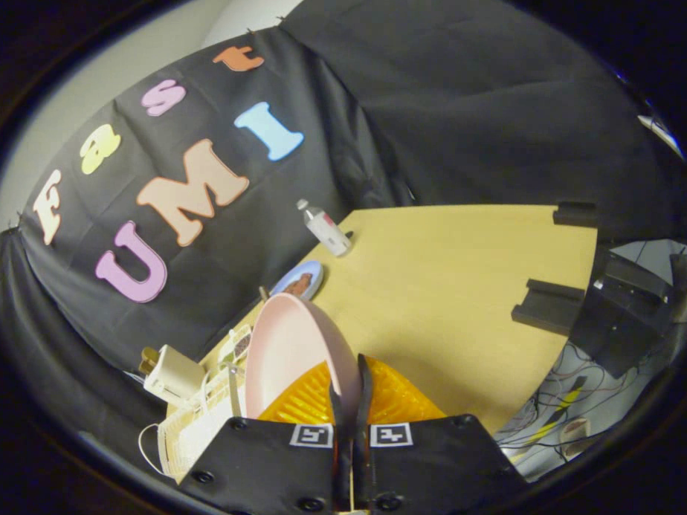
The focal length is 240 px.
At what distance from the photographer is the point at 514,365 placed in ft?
0.642

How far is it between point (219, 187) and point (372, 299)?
799mm

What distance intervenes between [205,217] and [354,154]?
28.75 inches

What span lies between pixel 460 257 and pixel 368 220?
17.13 inches

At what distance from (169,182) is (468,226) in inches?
41.21

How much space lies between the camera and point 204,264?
873 millimetres

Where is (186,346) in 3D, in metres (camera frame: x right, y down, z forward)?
(-0.715, 0.453, 0.867)

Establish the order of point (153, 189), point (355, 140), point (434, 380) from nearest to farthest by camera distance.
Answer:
point (434, 380)
point (153, 189)
point (355, 140)

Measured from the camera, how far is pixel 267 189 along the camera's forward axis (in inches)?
36.65

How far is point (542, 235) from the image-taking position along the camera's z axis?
28.6 centimetres

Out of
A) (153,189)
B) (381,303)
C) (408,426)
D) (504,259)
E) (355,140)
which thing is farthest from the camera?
(355,140)

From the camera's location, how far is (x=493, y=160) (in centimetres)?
72.8

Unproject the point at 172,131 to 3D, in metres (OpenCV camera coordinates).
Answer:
(-0.749, -0.635, 0.719)

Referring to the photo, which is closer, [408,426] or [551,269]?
[408,426]

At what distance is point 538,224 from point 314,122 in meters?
1.003

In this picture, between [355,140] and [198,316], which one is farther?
[355,140]

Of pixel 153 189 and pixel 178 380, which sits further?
pixel 153 189

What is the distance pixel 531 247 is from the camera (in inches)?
11.35

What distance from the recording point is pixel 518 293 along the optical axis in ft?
0.854

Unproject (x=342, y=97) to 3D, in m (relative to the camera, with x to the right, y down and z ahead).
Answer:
(-0.015, -0.899, 0.946)

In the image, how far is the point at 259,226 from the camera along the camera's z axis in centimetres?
94.2

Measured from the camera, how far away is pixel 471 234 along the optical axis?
411 mm

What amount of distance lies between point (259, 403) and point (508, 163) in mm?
1029
